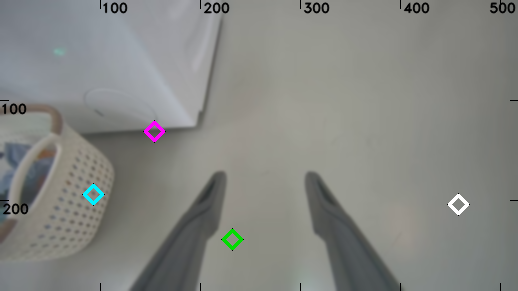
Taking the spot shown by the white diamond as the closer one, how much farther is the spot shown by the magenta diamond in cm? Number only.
13.2
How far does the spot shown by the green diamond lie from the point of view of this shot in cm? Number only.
29.5
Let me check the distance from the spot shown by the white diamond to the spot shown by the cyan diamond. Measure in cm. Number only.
54.9
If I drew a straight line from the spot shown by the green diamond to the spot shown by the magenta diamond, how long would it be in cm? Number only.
26.8
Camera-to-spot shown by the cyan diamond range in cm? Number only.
30.6
